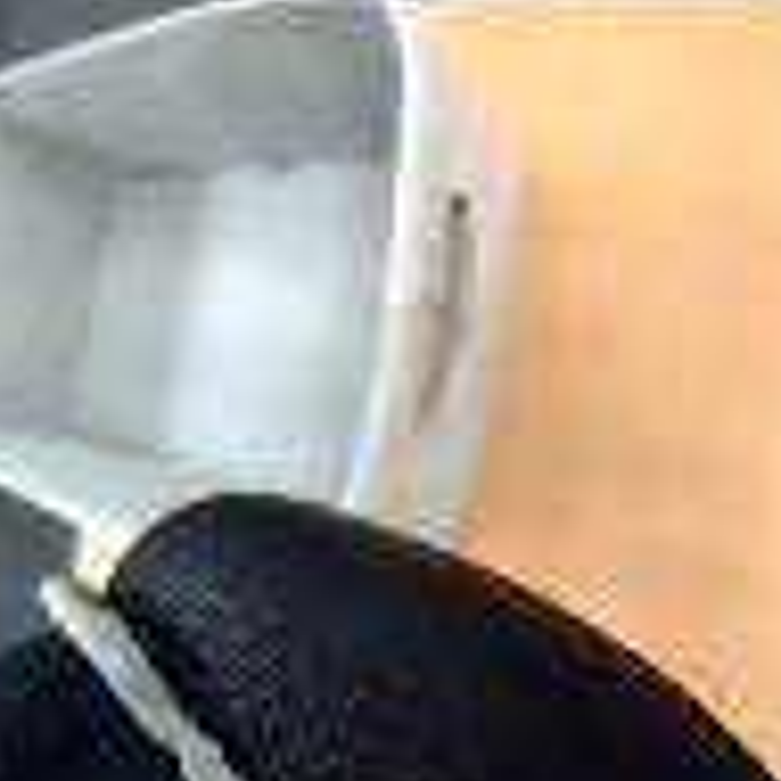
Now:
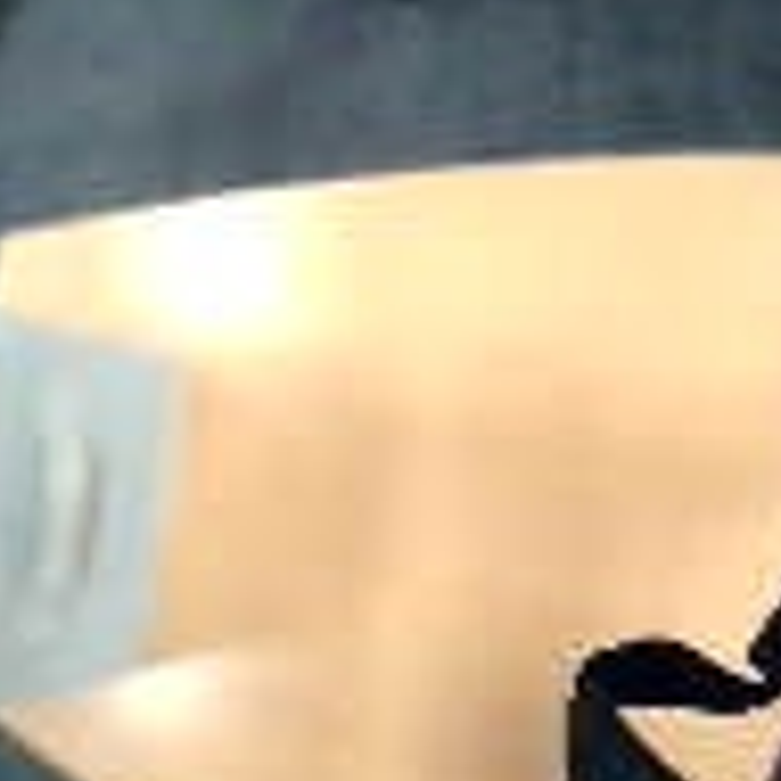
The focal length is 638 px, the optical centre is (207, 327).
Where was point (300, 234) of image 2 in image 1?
[649, 34]
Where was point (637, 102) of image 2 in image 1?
hidden
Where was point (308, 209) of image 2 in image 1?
[653, 10]
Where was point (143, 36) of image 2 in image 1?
out of view
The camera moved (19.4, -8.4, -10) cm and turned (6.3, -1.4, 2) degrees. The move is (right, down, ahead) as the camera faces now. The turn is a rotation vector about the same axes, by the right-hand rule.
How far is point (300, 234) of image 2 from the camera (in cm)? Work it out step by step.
In image 1: (649, 34)
Lens distortion: too large to triangulate
Depth by eye ≈ 40.8 cm
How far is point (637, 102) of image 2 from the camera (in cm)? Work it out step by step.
In image 1: hidden, so can't triangulate
Depth by eye ≈ 90.9 cm
